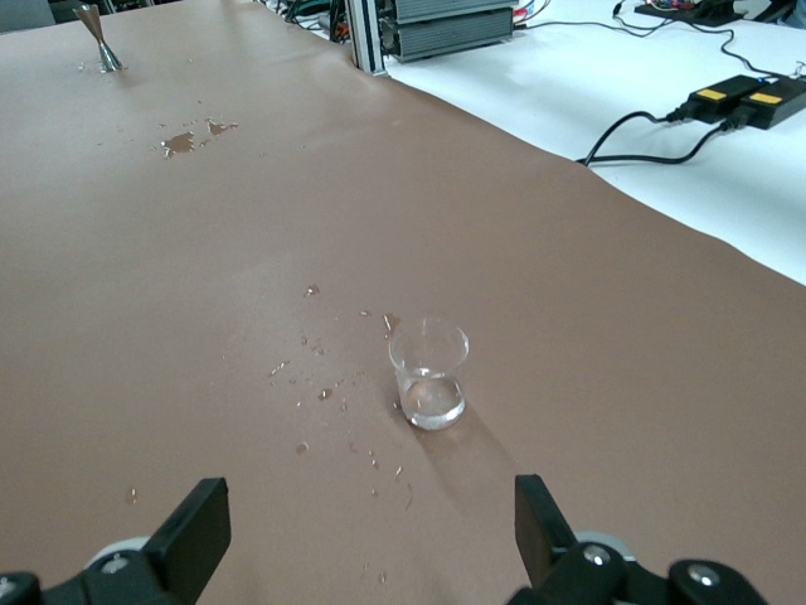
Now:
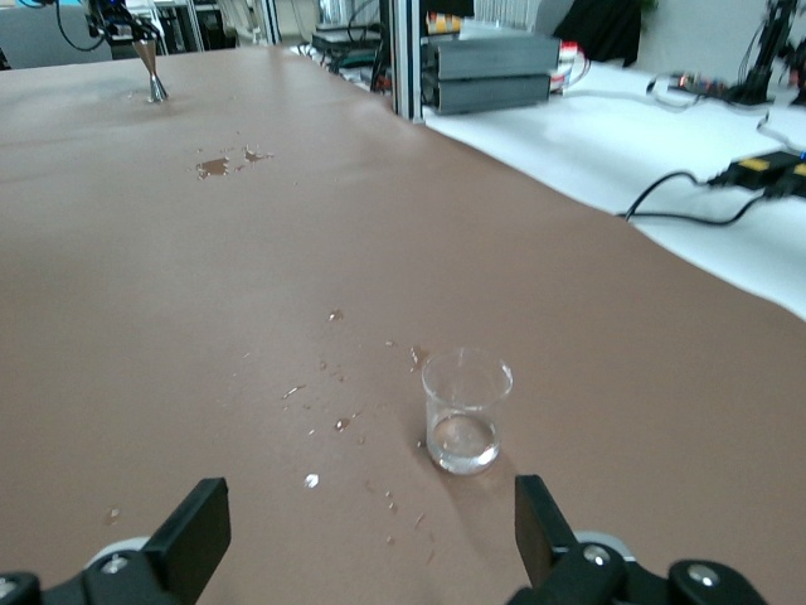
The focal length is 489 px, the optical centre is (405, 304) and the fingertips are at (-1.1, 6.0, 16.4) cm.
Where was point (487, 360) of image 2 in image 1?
[447, 329]
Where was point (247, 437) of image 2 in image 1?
[241, 415]
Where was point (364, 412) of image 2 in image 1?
[345, 381]
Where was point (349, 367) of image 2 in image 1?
[328, 340]
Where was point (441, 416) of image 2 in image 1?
[412, 380]
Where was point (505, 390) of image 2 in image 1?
[463, 356]
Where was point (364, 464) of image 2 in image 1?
[347, 428]
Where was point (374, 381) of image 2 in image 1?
[352, 351]
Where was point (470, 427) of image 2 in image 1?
[439, 387]
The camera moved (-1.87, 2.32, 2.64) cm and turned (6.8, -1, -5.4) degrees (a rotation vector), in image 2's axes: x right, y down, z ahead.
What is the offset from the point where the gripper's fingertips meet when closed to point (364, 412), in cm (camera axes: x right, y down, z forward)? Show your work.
Same point in image 1: (345, 381)
Lens distortion: small
With the camera's turn undone = (345, 381) rotated by (-6.8, 1, 5.4) degrees = (342, 436)
Parallax in y = 436 − 412 = 24 px
Pixels from centre = 436 − 304 = 132 px
Depth = (focal length × move down − pixels from centre × move ahead) / parallax = (489 × 2.32 − 132 × 2.64) / 24 = (1134.48 − 348.48) / 24 = 786 / 24 = 32.8 cm
Right of the camera = (x − centre x) × depth / focal length = (364 − 405) × 32.8 / 489 = -2.8 cm
Down from the camera = (y − centre y) × depth / focal length = (412 − 304) × 32.8 / 489 = 7.2 cm
From the fingertips = (right, down, depth) − fingertips = (-2.8, 7.2, 32.8) − (-1.1, 6.0, 16.4) = (-1.7, 1.2, 16.4) cm
Would the fingertips close on that exact spot? no
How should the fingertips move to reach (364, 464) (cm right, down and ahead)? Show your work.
Same point in image 1: (347, 428)
Lens distortion: small
With the camera's turn undone = (347, 428) rotated by (-6.8, 1, 5.4) degrees = (339, 486)
Parallax in x = 339 − 364 = -25 px
Pixels from centre = 339 − 405 = -66 px
Depth = (focal length × move right − pixels from centre × move ahead) / parallax = (489 × (-1.87) − (-66) × 2.64) / (-25) = (-914.43 − (-174.24)) / (-25) = -740.19 / (-25) = 29.6 cm
Right of the camera = (x − centre x) × depth / focal length = (364 − 405) × 29.6 / 489 = -2.5 cm
Down from the camera = (y − centre y) × depth / focal length = (464 − 304) × 29.6 / 489 = 9.7 cm
From the fingertips = (right, down, depth) − fingertips = (-2.5, 9.7, 29.6) − (-1.1, 6.0, 16.4) = (-1.4, 3.7, 13.2) cm
Would the fingertips close on that exact spot? no
